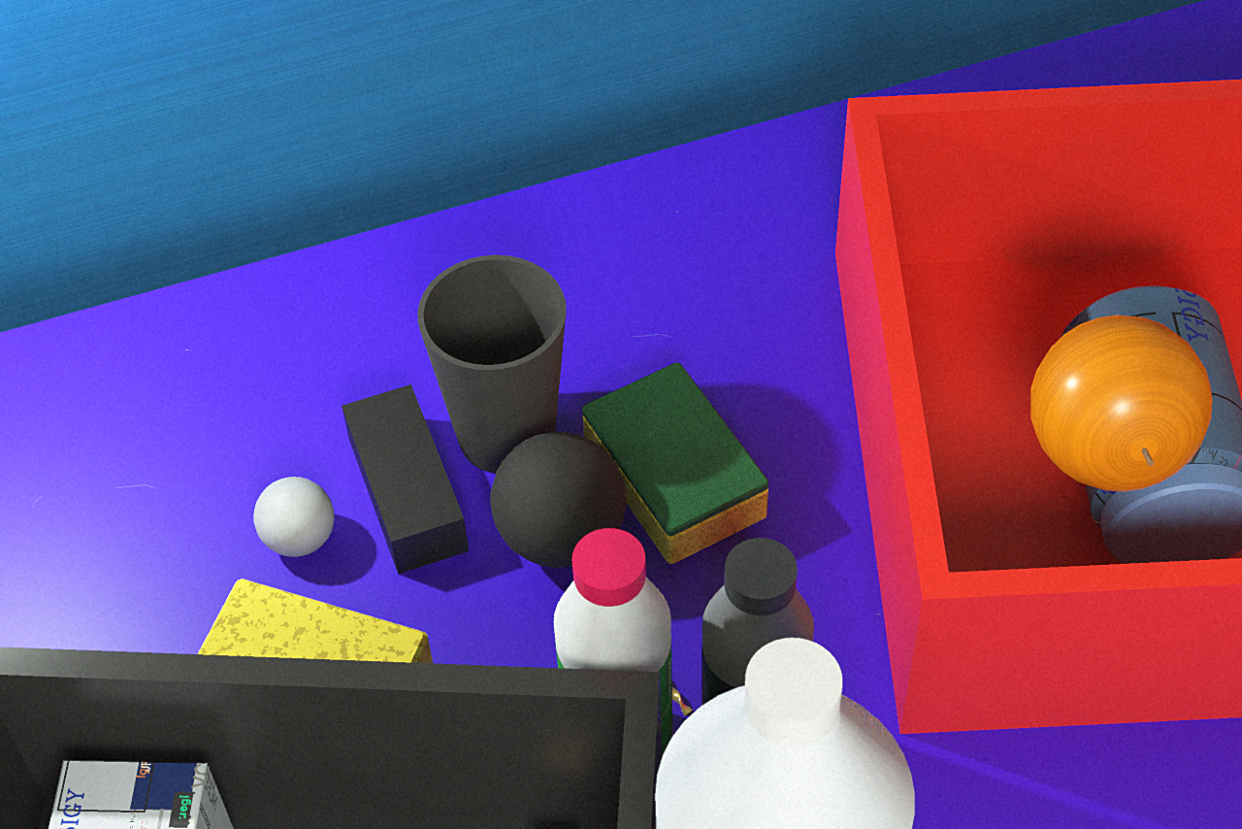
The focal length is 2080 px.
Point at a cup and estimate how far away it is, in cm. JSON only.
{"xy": [494, 331], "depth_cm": 106.6}
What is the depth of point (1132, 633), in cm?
91.4
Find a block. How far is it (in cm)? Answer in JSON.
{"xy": [406, 479], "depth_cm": 104.0}
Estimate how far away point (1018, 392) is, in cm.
109.5
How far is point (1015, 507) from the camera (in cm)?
105.2
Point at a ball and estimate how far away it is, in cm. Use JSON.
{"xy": [556, 496], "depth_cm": 99.2}
